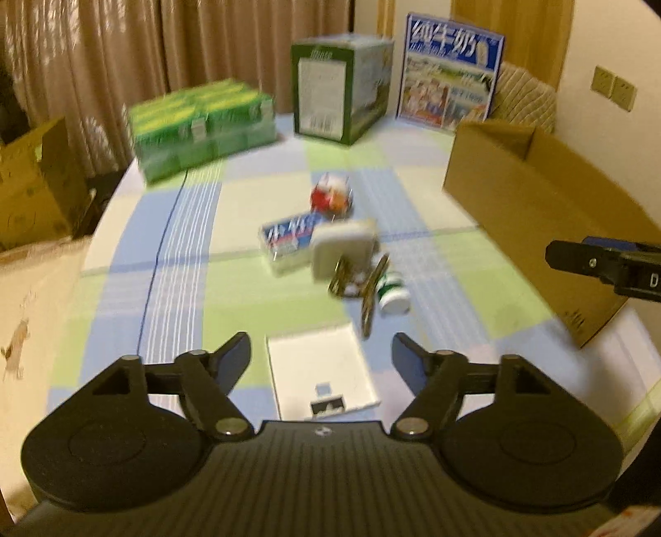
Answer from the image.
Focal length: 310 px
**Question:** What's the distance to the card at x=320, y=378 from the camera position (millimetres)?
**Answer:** About 264 mm from the camera.

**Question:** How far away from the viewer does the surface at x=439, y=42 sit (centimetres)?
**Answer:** The camera is 52.2 cm from the surface at x=439, y=42.

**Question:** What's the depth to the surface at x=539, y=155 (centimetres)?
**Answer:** That's 45.4 cm.

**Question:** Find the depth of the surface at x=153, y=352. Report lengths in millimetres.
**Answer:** It's about 271 mm away.

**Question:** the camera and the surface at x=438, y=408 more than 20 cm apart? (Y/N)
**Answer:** N

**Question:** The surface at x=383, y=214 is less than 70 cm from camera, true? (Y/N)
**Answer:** Y

